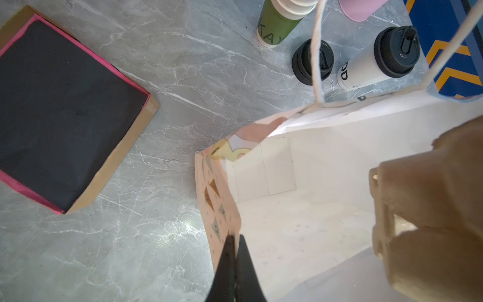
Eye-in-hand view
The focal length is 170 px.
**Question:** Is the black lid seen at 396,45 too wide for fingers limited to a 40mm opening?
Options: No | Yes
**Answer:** Yes

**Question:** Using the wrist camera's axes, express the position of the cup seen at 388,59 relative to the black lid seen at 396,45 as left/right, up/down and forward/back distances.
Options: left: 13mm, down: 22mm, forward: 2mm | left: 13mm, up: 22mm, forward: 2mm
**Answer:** left: 13mm, down: 22mm, forward: 2mm

